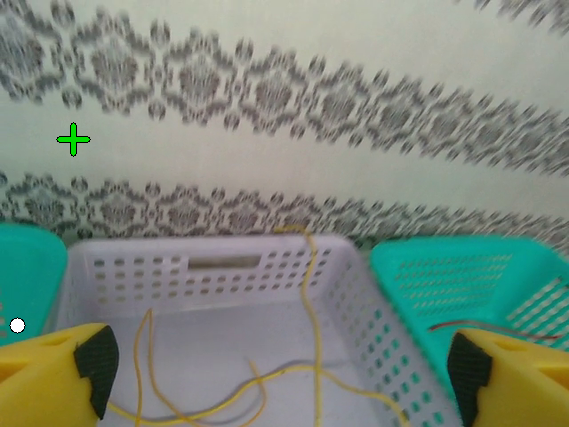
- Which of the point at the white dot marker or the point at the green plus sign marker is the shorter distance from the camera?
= point at the white dot marker
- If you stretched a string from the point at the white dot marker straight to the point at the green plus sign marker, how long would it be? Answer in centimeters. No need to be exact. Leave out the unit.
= 15
